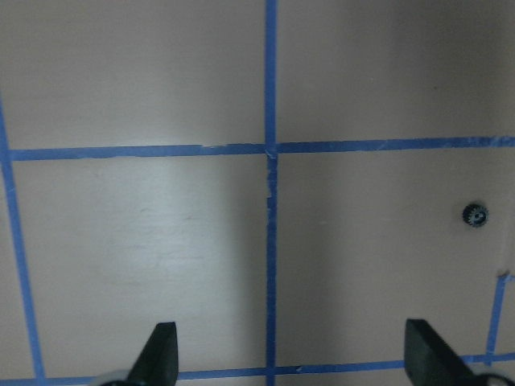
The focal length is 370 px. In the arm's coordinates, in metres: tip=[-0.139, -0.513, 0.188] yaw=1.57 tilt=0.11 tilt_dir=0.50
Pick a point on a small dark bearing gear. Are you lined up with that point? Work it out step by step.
Small dark bearing gear: at (475, 212)
Going straight down, the gripper lands at: (262, 210)
Offset right in the image: about 0.208 m
Offset up in the image: about -0.009 m
Image right, in the arm's axes = (cos(yaw), sin(yaw)) = (cos(1.57), sin(1.57)) = (0.001, 1.000)
Image up, in the arm's axes = (-sin(yaw), cos(yaw)) = (-1.000, 0.001)
Move = offset right * image right + offset up * image up = 0.208 * (0.001, 1.000) + (-0.009) * (-1.000, 0.001) = (0.009, 0.208) m
Goal = tip + move = (-0.139, -0.513) + (0.009, 0.208) = (-0.130, -0.305) m
Length of the move = sqrt(0.009^2 + 0.208^2) = 0.208 m
Lined up (within 0.02 m)? 0.208 >= 0.02, so no
